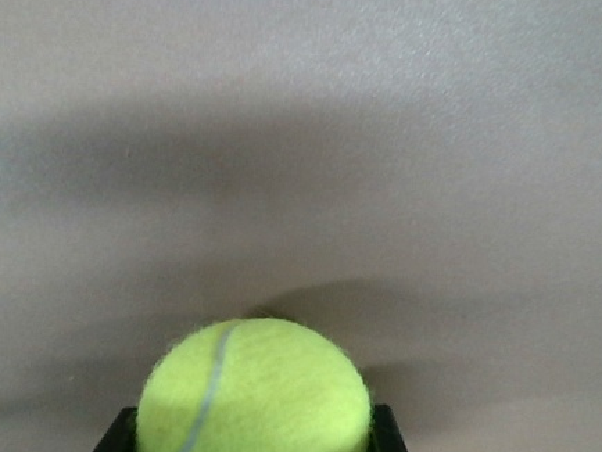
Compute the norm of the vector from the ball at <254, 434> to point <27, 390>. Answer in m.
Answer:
0.102 m
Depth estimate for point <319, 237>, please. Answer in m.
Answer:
0.171 m
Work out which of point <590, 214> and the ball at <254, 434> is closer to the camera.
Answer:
The ball at <254, 434>
